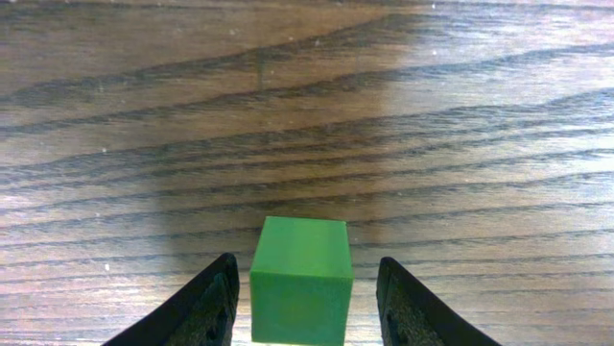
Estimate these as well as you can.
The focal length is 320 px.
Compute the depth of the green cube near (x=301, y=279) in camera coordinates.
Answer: The green cube near (x=301, y=279) appears at a camera distance of 77 millimetres.
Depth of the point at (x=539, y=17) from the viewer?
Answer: The point at (x=539, y=17) sits 76 millimetres from the camera.
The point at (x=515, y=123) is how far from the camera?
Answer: The camera depth at the point at (x=515, y=123) is 87 millimetres.
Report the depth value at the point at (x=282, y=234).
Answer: The picture puts the point at (x=282, y=234) at a depth of 91 millimetres.
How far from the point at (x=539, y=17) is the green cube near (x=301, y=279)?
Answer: From the green cube near (x=301, y=279) to the point at (x=539, y=17) it is 86 millimetres.
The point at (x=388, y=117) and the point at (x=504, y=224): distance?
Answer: The segment joining the point at (x=388, y=117) and the point at (x=504, y=224) has a length of 53 millimetres.
